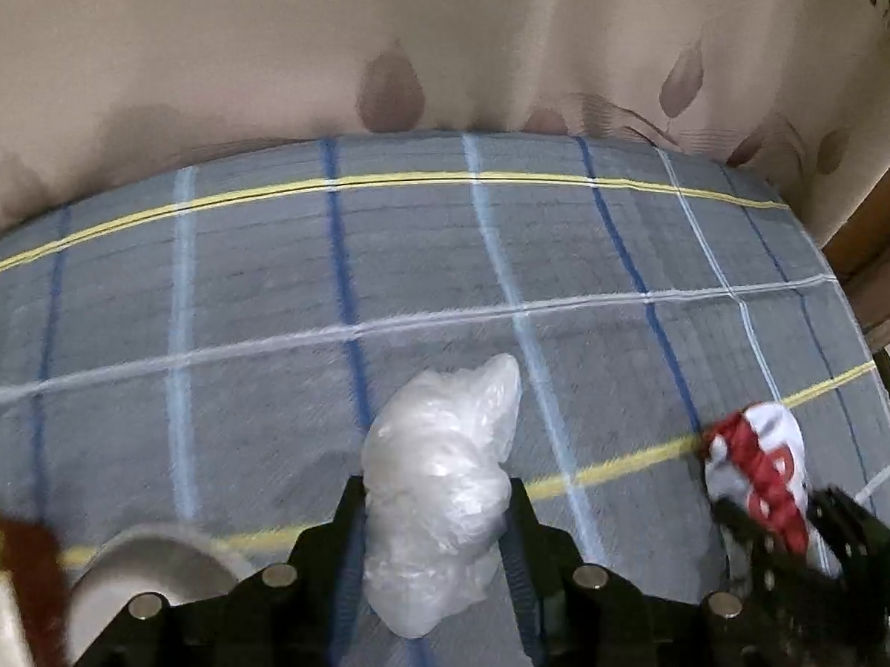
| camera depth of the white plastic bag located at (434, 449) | 121 millimetres |
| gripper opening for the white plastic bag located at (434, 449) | 39 millimetres |
